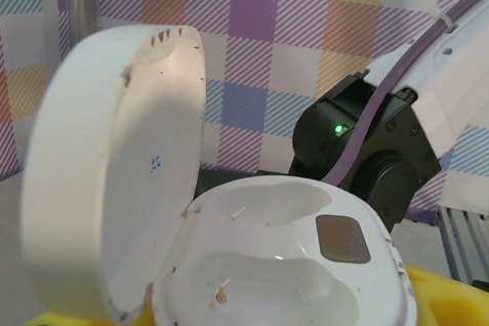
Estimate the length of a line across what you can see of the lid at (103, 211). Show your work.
Real size: about 4.4 cm
Edge pixels: (84, 318), (137, 26)
Size in pixels = sqrt((137 - 84)^2 + (318 - 26)^2) = 297 px
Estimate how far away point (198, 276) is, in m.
0.062
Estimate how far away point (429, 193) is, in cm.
75.1
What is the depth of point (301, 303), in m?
0.061
